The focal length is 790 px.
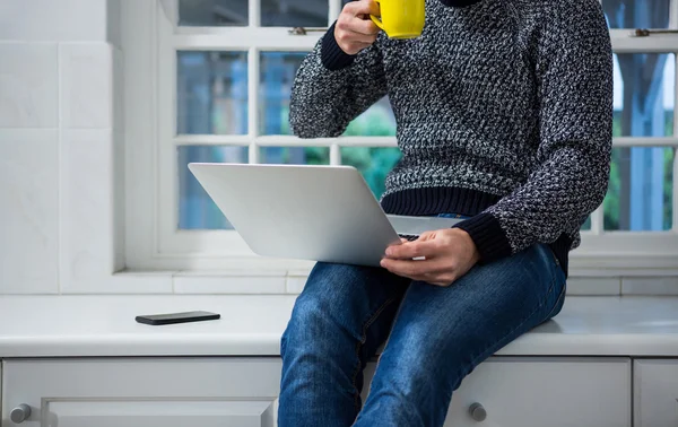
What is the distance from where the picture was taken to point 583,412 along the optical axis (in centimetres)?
137

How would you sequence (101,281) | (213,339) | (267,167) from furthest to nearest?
(101,281)
(213,339)
(267,167)

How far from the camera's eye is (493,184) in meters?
1.41

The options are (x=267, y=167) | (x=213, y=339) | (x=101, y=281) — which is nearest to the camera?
(x=267, y=167)

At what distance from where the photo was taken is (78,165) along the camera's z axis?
193cm

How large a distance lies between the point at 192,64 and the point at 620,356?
51.1 inches

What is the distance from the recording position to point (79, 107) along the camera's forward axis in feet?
6.30

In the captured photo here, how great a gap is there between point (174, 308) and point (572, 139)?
2.97ft

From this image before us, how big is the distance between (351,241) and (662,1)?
128cm

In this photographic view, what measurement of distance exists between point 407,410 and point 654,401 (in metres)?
0.53

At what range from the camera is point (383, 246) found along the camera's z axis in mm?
1262

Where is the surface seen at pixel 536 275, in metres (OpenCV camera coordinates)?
(0.32, 0.10, 1.31)

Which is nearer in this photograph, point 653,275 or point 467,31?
point 467,31

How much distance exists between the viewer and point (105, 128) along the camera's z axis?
6.30ft

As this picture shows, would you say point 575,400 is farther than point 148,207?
No

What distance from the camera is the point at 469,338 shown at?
1201 millimetres

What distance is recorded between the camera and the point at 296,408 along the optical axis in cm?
117

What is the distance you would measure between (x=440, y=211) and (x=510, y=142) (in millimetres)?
176

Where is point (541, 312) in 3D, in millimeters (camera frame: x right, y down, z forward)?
(346, 169, 1356)

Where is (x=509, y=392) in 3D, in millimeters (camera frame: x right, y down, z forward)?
(292, 308, 1367)

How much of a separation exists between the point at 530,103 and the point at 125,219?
1114 millimetres

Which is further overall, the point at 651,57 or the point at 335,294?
the point at 651,57

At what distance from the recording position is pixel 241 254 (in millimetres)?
2076
